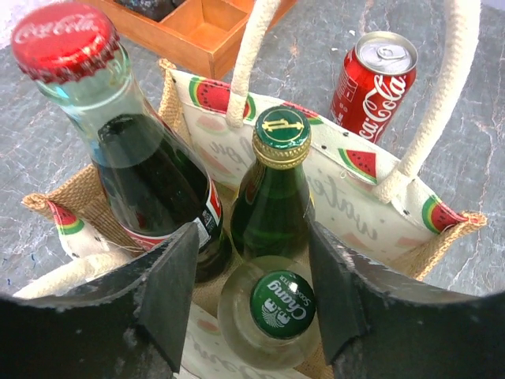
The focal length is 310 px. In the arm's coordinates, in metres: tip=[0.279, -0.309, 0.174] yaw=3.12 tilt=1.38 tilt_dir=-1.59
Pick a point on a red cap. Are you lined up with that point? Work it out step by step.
Red cap: pixel (64, 41)
Where the gripper would land if it went straight down: (258, 290)
Error right in the image ≈ -0.046 m
Error up in the image ≈ 0.018 m
Image right, in the arm's axes = (cos(yaw), sin(yaw)) = (cos(3.12), sin(3.12)) = (-1.000, 0.022)
Image up, in the arm's axes = (-sin(yaw), cos(yaw)) = (-0.022, -1.000)
Move = error right × image right + error up × image up = -0.046 × (-1.000, 0.022) + 0.018 × (-0.022, -1.000) = (0.046, -0.019) m
Target = tip + move = (0.279, -0.309) + (0.046, -0.019) = (0.325, -0.328) m
Distance to move = √(0.046² + (-0.019)²) = 0.050 m
Lined up (within 0.02 m)? 0.050 ≥ 0.02, so no
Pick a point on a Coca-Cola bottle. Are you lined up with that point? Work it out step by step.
Coca-Cola bottle: pixel (158, 187)
Where the gripper would land if it went straight down: (258, 290)
Error right in the image ≈ -0.041 m
Error up in the image ≈ 0.013 m
Image right, in the arm's axes = (cos(yaw), sin(yaw)) = (cos(3.12), sin(3.12)) = (-1.000, 0.022)
Image up, in the arm's axes = (-sin(yaw), cos(yaw)) = (-0.022, -1.000)
Move = error right × image right + error up × image up = -0.041 × (-1.000, 0.022) + 0.013 × (-0.022, -1.000) = (0.041, -0.014) m
Target = tip + move = (0.279, -0.309) + (0.041, -0.014) = (0.320, -0.323) m
Distance to move = √(0.041² + (-0.014)²) = 0.043 m
Lined up (within 0.02 m)? 0.043 ≥ 0.02, so no
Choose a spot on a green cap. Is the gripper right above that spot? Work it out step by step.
Green cap: pixel (282, 299)
Where the gripper would land if it went straight down: (258, 290)
Error right in the image ≈ 0.012 m
Error up in the image ≈ -0.035 m
Image right, in the arm's axes = (cos(yaw), sin(yaw)) = (cos(3.12), sin(3.12)) = (-1.000, 0.022)
Image up, in the arm's axes = (-sin(yaw), cos(yaw)) = (-0.022, -1.000)
Move = error right × image right + error up × image up = 0.012 × (-1.000, 0.022) + (-0.035) × (-0.022, -1.000) = (-0.011, 0.035) m
Target = tip + move = (0.279, -0.309) + (-0.011, 0.035) = (0.268, -0.274) m
Distance to move = √((-0.011)² + 0.035²) = 0.037 m
Lined up (within 0.02 m)? 0.037 ≥ 0.02, so no
